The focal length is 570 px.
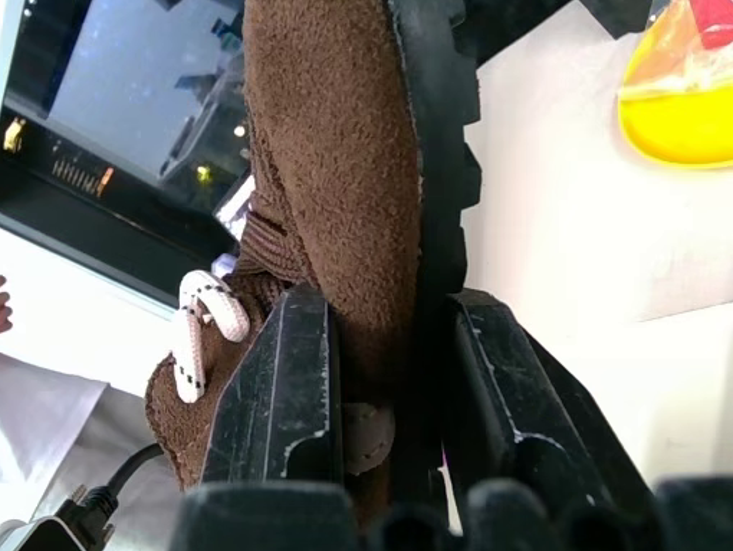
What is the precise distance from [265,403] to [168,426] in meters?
0.075

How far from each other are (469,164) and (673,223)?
0.322 meters

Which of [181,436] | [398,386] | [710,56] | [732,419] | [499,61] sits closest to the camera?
[398,386]

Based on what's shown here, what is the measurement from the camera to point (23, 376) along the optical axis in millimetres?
847

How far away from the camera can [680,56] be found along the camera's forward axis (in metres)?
0.365

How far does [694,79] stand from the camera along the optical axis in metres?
0.357

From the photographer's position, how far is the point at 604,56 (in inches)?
18.99

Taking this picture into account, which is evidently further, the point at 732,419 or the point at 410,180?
the point at 732,419

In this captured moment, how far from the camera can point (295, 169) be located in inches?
3.23

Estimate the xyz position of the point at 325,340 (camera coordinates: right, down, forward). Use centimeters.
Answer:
(-0.5, 0.8, 7.4)

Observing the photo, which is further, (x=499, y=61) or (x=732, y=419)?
(x=499, y=61)

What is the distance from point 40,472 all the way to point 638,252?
2.798 feet

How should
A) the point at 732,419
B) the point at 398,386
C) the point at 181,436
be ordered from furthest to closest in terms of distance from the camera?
1. the point at 732,419
2. the point at 181,436
3. the point at 398,386

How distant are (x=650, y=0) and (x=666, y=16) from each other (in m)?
0.052

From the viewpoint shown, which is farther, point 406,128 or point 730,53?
point 730,53

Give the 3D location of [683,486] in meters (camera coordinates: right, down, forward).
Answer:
(0.035, 0.023, 0.063)

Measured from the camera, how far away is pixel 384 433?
8.3cm

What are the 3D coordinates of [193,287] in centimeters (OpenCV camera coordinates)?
(-3.7, 0.2, 12.1)

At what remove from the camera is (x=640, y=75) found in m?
0.397

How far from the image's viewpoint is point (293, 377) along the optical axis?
0.068 m

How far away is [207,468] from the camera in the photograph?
59mm

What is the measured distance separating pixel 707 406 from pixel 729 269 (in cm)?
7.8

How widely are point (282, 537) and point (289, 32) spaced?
0.065 m
